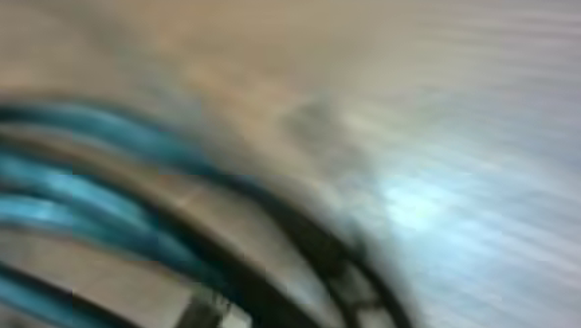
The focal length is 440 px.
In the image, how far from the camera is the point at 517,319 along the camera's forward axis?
222 millimetres

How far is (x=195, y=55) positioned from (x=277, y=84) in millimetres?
62

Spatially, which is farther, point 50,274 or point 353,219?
point 50,274

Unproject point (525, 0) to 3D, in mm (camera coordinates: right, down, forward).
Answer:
(130, -91, 256)

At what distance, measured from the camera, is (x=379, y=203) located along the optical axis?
0.245m

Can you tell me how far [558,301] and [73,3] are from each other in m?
0.365

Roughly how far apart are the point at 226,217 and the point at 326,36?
0.127m

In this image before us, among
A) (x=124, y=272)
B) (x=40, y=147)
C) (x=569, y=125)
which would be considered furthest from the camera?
(x=40, y=147)

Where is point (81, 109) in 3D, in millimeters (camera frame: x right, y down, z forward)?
(-150, -39, 296)

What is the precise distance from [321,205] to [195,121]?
3.83 inches

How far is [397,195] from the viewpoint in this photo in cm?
24.4

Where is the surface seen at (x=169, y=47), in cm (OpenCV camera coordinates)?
(-8.4, -8.1, 29.3)

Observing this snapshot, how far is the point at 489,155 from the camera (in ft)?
0.790

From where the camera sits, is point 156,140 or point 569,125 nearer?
point 569,125

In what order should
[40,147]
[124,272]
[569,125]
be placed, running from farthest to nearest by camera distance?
1. [40,147]
2. [124,272]
3. [569,125]

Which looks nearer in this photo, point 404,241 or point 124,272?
point 404,241

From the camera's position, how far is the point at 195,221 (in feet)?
0.860

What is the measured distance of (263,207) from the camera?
25.6 centimetres

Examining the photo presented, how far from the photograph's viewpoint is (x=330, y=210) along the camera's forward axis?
0.817ft

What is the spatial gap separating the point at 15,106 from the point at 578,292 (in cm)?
36.9

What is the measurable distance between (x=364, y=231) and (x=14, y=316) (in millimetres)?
232

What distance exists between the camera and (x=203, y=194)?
0.869ft

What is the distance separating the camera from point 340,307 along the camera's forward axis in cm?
23.7
